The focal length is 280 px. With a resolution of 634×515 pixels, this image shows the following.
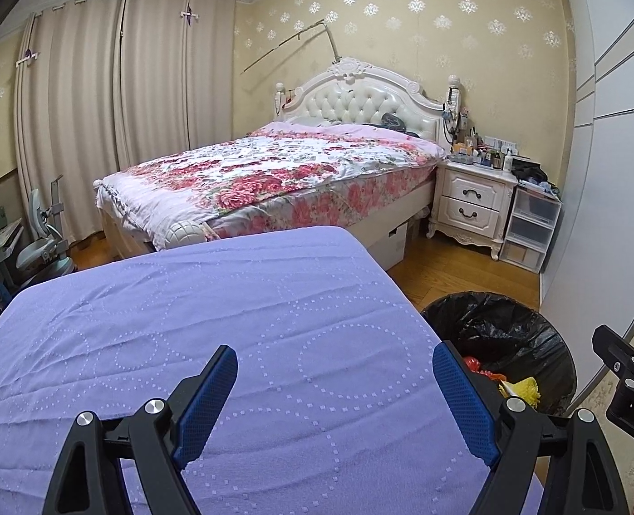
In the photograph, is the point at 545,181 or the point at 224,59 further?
the point at 224,59

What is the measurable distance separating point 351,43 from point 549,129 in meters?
1.819

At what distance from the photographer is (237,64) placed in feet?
8.716

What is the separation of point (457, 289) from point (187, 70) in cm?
316.6

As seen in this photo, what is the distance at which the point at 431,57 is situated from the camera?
5.375 ft

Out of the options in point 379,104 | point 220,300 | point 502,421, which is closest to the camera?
point 502,421

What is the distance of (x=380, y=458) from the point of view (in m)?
0.155

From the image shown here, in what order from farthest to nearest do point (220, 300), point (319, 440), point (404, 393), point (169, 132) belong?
1. point (169, 132)
2. point (220, 300)
3. point (404, 393)
4. point (319, 440)

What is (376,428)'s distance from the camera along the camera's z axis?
178 millimetres

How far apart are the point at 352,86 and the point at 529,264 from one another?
2001 millimetres

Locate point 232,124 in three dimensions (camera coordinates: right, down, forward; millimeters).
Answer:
(-1032, -1602, 2974)

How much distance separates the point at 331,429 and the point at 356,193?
935 mm

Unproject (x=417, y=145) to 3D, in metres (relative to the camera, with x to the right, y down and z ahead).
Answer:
(0.594, -0.684, 1.506)

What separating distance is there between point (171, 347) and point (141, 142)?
110.38 inches

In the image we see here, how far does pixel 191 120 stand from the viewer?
100.05 inches

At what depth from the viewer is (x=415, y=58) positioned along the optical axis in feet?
5.624

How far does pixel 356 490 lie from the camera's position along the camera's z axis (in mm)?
135

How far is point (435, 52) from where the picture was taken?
1.589m

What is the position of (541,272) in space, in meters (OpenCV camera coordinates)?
(1.479, 0.077, 1.400)

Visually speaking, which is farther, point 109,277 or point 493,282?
point 493,282

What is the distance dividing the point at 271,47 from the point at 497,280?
3.155 m

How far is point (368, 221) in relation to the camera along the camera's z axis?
46.21 inches

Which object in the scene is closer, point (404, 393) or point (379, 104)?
point (404, 393)
